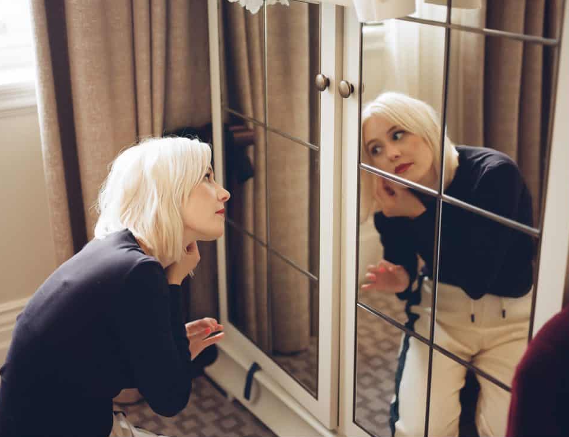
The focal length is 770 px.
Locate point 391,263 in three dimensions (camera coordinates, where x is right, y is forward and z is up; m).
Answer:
(0.25, 1.79, -0.11)

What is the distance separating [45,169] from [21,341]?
2.20 feet

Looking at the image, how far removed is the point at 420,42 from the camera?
57.3 inches

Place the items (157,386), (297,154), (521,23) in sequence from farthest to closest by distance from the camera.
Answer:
1. (297,154)
2. (157,386)
3. (521,23)

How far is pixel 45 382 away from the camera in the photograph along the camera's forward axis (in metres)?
1.44

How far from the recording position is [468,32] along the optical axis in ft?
4.39

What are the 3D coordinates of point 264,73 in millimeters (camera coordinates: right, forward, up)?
(-51, 1921, 364)

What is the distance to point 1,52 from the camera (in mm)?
2140

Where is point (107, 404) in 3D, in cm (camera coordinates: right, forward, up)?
(-36, 155, -38)

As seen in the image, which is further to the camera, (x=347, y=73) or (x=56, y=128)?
(x=56, y=128)

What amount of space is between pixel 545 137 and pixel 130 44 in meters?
1.17

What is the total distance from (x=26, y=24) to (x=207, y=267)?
2.88ft

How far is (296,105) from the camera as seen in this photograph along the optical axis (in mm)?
1835

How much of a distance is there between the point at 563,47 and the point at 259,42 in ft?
2.96

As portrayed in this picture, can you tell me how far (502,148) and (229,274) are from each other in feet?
3.66

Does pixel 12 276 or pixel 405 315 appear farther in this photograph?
pixel 12 276

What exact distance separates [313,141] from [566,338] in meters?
0.77

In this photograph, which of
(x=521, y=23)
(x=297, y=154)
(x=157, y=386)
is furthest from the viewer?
(x=297, y=154)

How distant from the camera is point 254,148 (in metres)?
2.02

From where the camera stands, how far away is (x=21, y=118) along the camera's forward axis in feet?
6.75

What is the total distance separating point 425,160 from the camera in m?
1.52

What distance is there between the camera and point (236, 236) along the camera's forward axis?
2215mm
